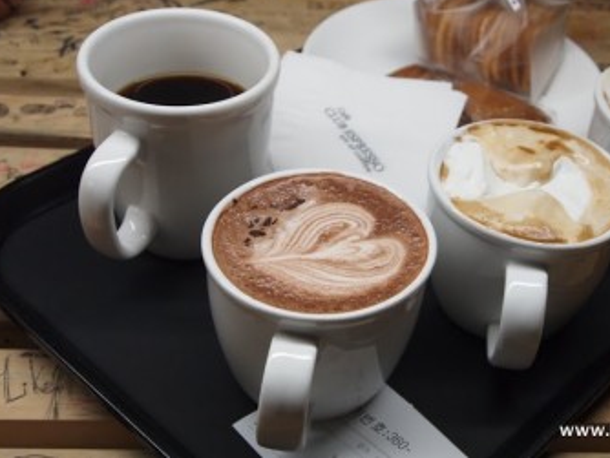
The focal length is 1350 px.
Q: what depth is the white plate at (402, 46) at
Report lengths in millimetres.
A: 832
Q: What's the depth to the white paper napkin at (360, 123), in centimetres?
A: 71
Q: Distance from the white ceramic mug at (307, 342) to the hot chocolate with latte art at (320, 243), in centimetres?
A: 6
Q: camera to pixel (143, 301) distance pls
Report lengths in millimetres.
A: 616
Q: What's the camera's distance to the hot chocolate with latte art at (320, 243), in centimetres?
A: 57
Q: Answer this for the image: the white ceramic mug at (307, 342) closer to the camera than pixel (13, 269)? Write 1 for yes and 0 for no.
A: 1
